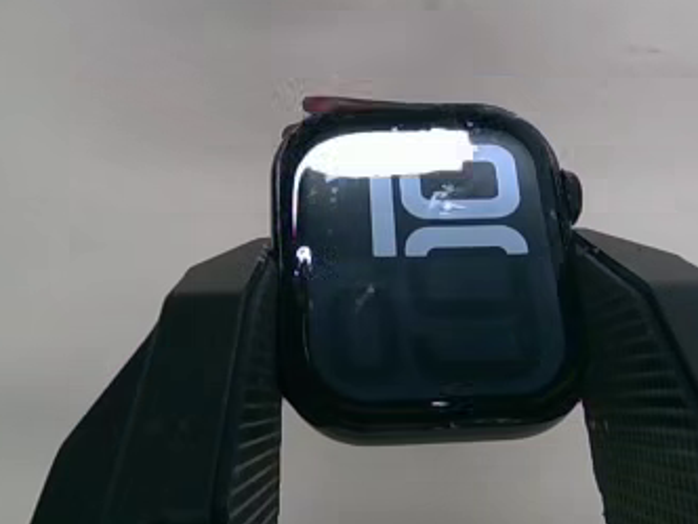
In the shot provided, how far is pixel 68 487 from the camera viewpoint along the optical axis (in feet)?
0.206

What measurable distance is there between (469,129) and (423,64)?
105mm

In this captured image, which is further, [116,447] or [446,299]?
[446,299]

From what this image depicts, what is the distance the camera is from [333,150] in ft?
0.314

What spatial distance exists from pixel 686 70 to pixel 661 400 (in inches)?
6.31

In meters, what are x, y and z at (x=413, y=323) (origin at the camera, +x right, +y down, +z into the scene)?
(0.007, 0.006, 0.088)

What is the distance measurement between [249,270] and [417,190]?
0.068ft

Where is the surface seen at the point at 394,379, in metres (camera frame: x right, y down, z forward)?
(0.005, 0.012, 0.086)

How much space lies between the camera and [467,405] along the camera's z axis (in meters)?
0.086

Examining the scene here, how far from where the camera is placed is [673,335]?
0.072 metres

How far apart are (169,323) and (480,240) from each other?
0.113ft

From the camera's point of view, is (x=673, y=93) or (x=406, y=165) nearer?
(x=406, y=165)

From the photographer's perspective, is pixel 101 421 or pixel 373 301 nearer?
pixel 101 421

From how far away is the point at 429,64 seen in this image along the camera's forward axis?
0.647 ft

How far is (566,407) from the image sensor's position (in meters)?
0.089

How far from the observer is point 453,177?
0.093 metres

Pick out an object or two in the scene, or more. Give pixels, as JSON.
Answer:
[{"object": "table", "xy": [89, 53]}, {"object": "strap", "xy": [343, 106]}]

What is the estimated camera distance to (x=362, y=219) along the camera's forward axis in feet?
0.301
